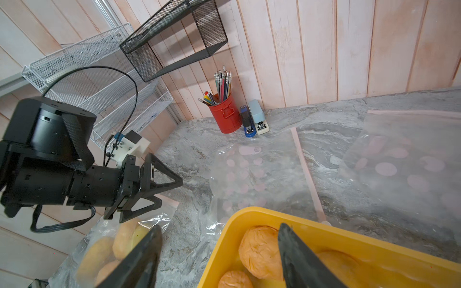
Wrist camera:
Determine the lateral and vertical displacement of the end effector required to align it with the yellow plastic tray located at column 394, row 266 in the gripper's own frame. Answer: Move the gripper 20.0 centimeters right and 11.6 centimeters down.
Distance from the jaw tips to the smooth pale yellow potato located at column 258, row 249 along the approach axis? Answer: 8.8 centimeters forward.
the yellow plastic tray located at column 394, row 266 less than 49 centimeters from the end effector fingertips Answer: yes
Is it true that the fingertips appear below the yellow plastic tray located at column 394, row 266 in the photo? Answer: No.
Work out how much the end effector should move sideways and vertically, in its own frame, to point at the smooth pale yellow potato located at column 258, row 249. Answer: Go 5.5 centimeters right and 15.6 centimeters down.
